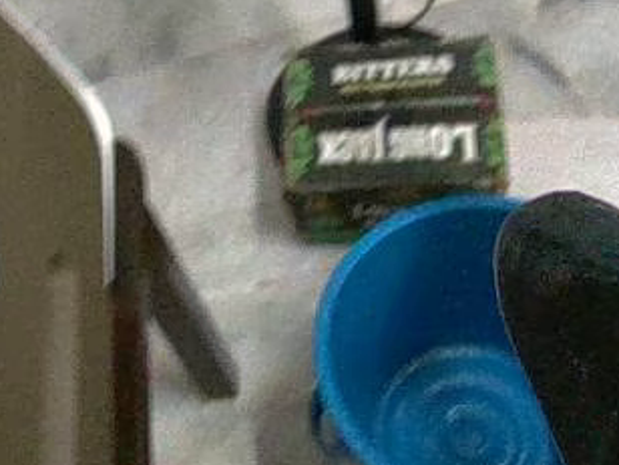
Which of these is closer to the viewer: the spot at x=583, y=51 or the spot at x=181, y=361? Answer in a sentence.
For the spot at x=583, y=51 versus the spot at x=181, y=361, closer to the camera is the spot at x=181, y=361.

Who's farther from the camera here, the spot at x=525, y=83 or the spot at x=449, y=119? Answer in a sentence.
Given the spot at x=525, y=83 and the spot at x=449, y=119, the farther one from the lens is the spot at x=525, y=83.

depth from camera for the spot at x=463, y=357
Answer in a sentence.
From the viewpoint of this photo, the spot at x=463, y=357 is 89.9 centimetres away.

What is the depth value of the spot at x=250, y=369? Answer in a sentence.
The spot at x=250, y=369 lies at roughly 93.2 centimetres from the camera.

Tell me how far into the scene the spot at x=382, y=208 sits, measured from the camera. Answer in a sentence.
The estimated depth of the spot at x=382, y=208 from the camera is 92.3 centimetres.

